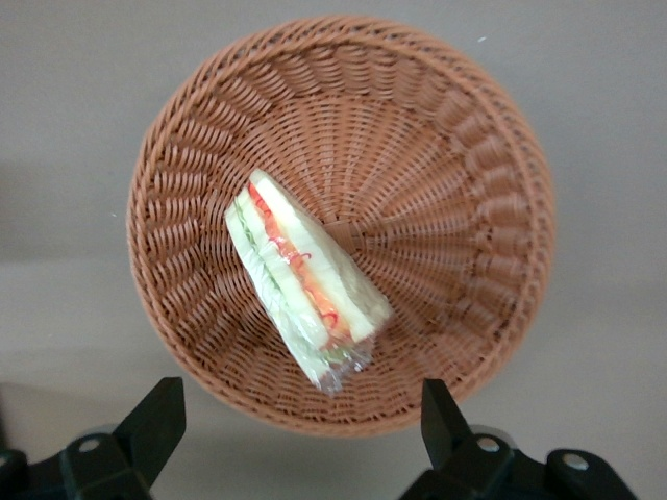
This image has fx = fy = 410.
Where along the depth axis is the spot at pixel 397,203, counting from the camera, in cm?
approximately 30.8 cm
Can you see whether the sandwich at pixel 303,279 or the spot at pixel 136,255 is farther from the camera?
the spot at pixel 136,255
What distance is the spot at pixel 113,223 from the camera at, in cm?
approximately 33.4 cm
In terms of depth, which comes first from the camera: the spot at pixel 514,416 or the spot at pixel 90,114?
the spot at pixel 90,114
How far does the camera sit from the spot at pixel 442,163, in cm?
approximately 30.2 cm
What's the camera's distance to the spot at pixel 366,194, in cm?
approximately 30.8 cm
how far away is the sandwich at pixel 303,279 from the spot at pixel 442,163
Answer in cm.
approximately 14.5 cm
